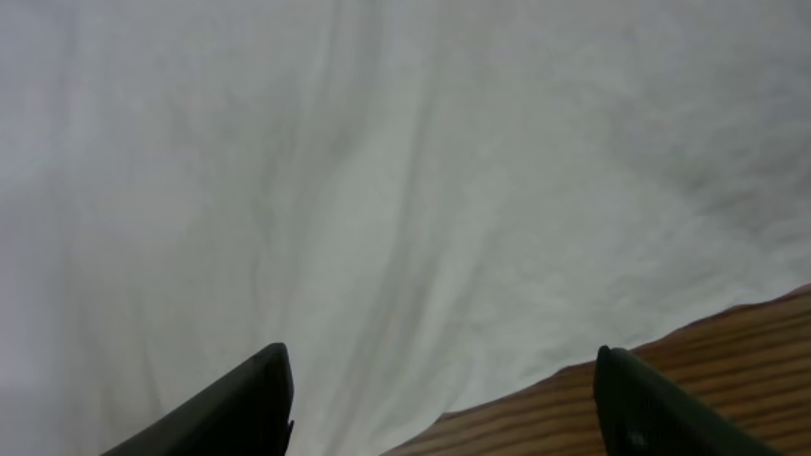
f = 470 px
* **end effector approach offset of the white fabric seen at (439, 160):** 0.118 m
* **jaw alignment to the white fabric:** 0.007 m left, 0.002 m up
